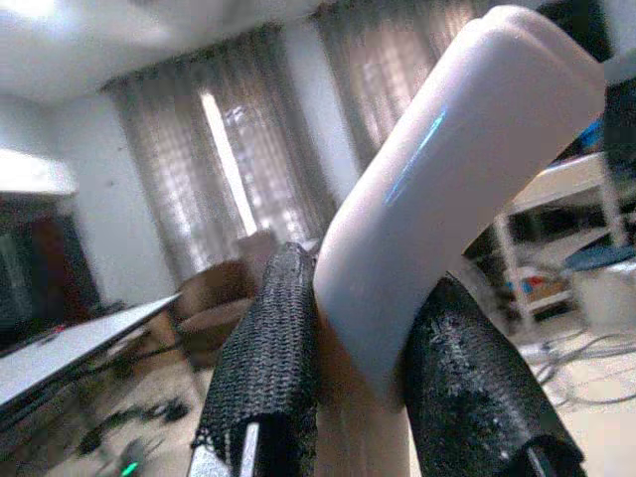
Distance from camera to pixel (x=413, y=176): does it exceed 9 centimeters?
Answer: Nope.
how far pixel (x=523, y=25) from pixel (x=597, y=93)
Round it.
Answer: Around 2 centimeters.
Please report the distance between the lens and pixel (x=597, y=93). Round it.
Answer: Around 7 centimeters.
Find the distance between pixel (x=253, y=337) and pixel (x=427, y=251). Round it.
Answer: Around 3 centimeters.
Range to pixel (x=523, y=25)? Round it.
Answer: Around 7 centimeters.
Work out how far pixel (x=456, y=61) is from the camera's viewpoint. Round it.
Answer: Around 7 centimeters.
